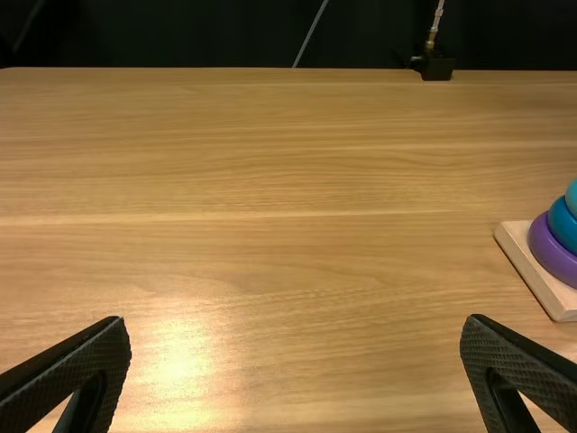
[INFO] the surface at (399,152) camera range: 0.395m.
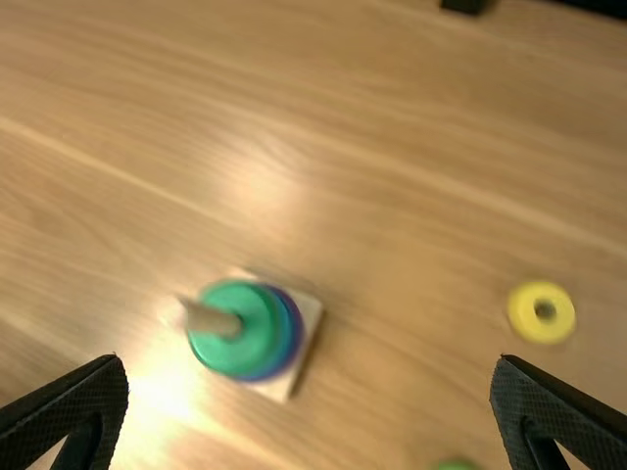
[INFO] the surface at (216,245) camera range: 0.350m.
